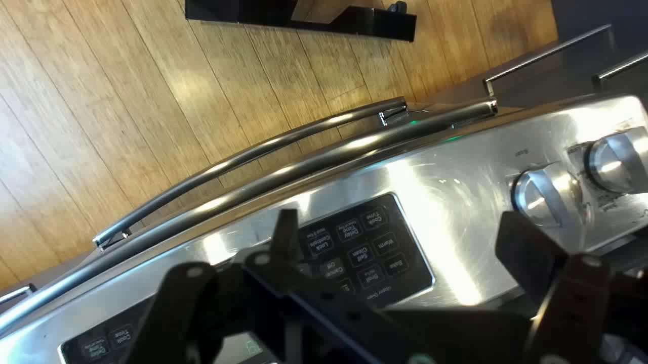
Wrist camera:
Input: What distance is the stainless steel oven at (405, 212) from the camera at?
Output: Maybe 12.0 inches.
